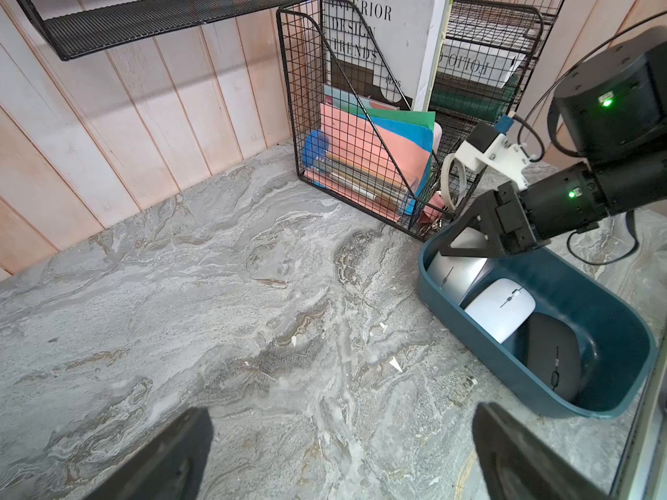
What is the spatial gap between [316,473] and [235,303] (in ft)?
0.710

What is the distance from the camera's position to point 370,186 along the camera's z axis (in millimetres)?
488

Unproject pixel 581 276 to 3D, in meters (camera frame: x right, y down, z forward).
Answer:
(0.311, 0.031, 0.341)

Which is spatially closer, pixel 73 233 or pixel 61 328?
pixel 61 328

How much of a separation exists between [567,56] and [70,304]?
0.920 meters

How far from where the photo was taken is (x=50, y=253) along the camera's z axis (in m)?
0.462

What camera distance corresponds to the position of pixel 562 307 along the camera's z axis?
14.57 inches

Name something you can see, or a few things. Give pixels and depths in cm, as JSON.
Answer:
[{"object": "silver mouse", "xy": [455, 273], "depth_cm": 37.1}]

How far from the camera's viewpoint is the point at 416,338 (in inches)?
14.08

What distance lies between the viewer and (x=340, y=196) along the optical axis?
20.16 inches

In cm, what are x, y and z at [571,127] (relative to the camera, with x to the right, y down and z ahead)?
(19.1, -9.2, 22.1)

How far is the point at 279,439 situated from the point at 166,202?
42.2cm

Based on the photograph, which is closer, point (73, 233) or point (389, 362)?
point (389, 362)

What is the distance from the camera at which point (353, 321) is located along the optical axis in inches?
14.71

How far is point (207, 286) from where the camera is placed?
1.340 feet

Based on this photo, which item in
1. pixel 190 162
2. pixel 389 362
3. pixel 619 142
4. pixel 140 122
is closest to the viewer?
pixel 619 142

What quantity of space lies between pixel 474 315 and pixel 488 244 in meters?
0.104

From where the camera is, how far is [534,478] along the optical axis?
6.5 cm
